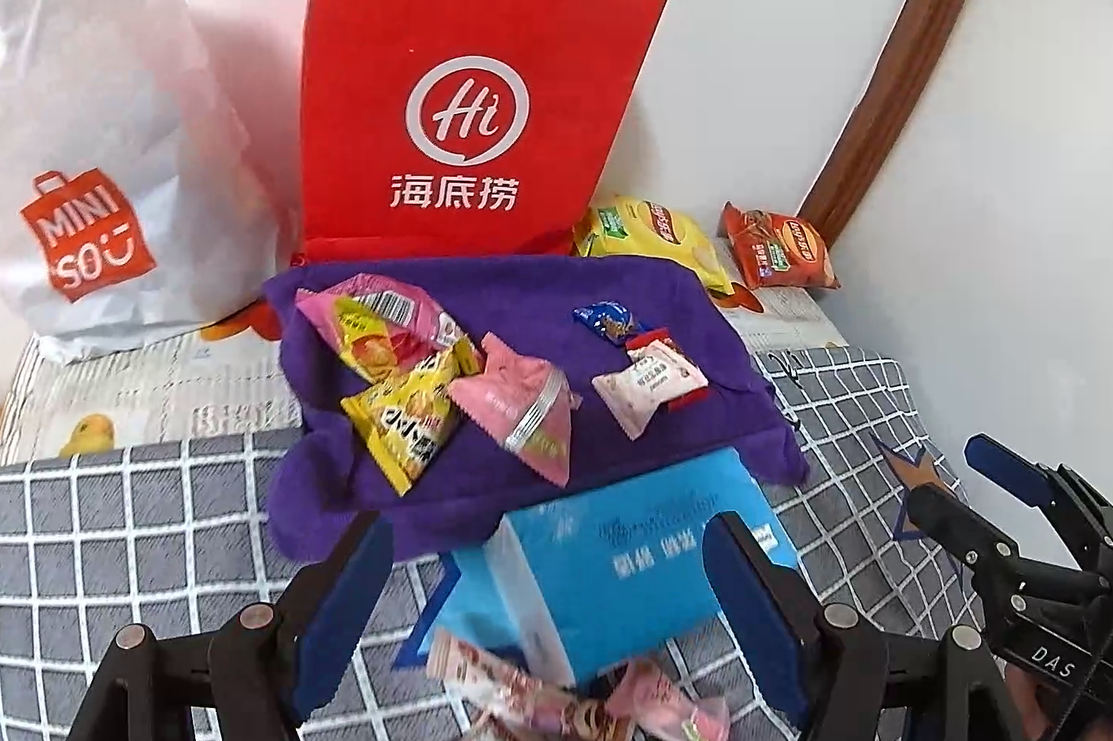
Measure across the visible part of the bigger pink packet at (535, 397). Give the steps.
Real size: about 5.7 cm
Endpoints: (500, 445), (558, 368)
Apparent size = sqrt((558 - 500)^2 + (445 - 368)^2) = 96 px
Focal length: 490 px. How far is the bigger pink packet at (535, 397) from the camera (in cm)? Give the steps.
Depth = focal length * real size / apparent size = 490 * 5.7 / 96 = 29.1 cm
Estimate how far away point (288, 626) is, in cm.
6.7
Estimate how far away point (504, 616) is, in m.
0.24
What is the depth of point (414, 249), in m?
0.36
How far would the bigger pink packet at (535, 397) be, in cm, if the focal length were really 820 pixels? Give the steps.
Depth = focal length * real size / apparent size = 820 * 5.7 / 96 = 48.7 cm
